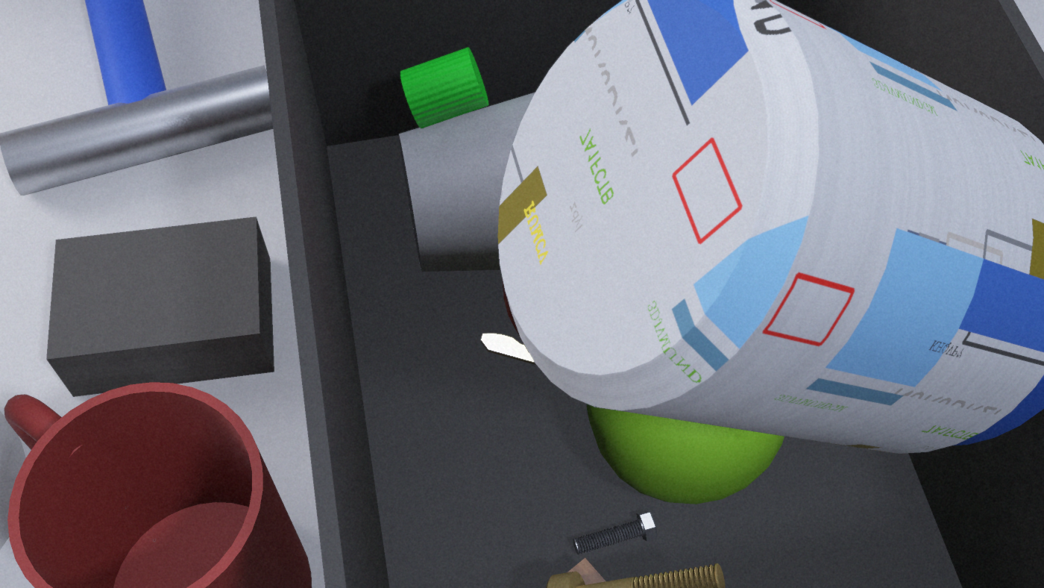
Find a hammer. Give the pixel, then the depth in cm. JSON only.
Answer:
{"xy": [134, 110], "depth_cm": 48.9}

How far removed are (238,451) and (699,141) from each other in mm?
211

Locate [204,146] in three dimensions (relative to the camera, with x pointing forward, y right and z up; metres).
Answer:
(0.505, -0.134, 0.062)

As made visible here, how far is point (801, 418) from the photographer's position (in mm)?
238

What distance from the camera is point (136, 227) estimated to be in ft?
1.608

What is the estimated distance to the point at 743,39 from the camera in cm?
21.0

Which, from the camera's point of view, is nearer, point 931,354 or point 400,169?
point 931,354

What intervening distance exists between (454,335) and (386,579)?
0.103 meters

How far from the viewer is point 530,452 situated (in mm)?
434

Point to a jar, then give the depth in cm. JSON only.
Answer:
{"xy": [775, 233], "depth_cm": 20.0}

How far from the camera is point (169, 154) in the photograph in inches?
19.64

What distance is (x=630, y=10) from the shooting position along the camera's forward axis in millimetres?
236

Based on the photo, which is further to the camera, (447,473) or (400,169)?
(400,169)

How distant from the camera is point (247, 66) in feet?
1.760

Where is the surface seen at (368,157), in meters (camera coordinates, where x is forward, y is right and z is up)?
(0.505, -0.065, 0.058)

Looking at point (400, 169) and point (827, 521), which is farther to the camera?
point (400, 169)

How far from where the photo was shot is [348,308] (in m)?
0.456

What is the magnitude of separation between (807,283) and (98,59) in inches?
15.77

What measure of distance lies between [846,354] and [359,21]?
285mm
